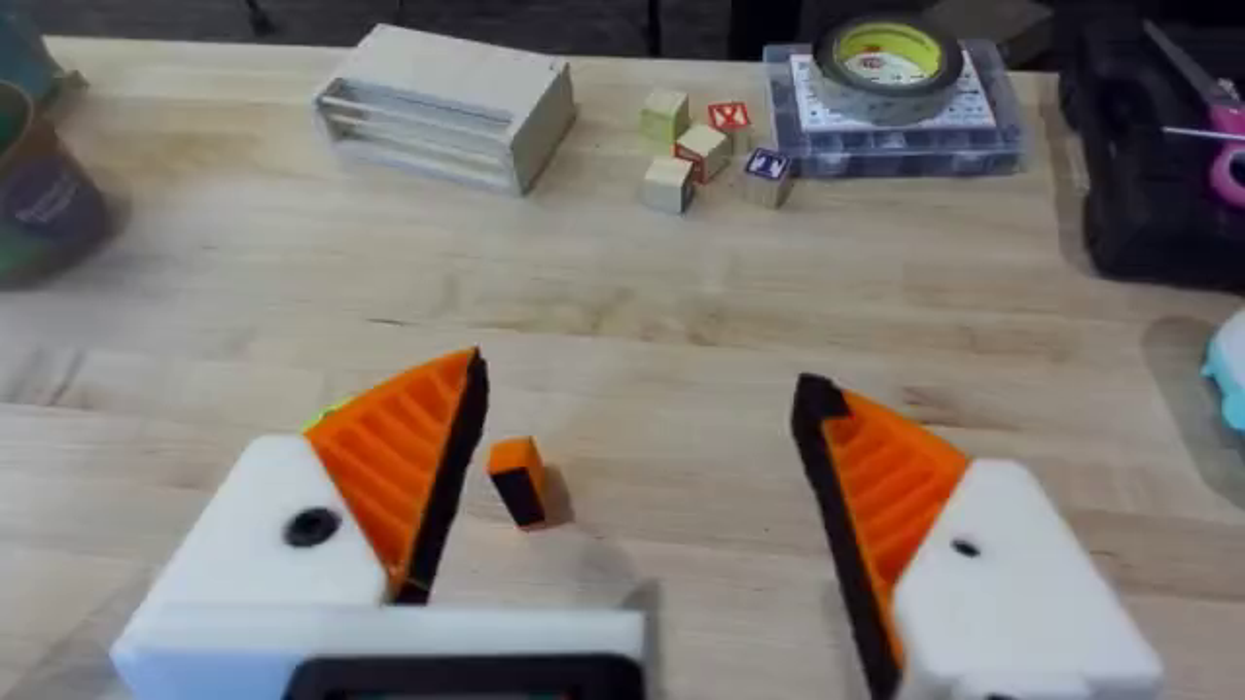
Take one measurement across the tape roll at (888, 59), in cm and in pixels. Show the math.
Real span ≈ 10.5 cm
Edge pixels: (819, 70), (961, 70)
Apparent span = 961 - 819 = 142 px
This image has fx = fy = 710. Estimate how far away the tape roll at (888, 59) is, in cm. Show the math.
Depth = focal length * real span / apparent span = 710 * 10.5 / 142 = 52.5 cm
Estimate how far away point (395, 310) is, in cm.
51.3
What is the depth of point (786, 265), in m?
0.518
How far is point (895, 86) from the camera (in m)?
0.530
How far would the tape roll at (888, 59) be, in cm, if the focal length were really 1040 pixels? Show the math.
Depth = focal length * real span / apparent span = 1040 * 10.5 / 142 = 76.9 cm
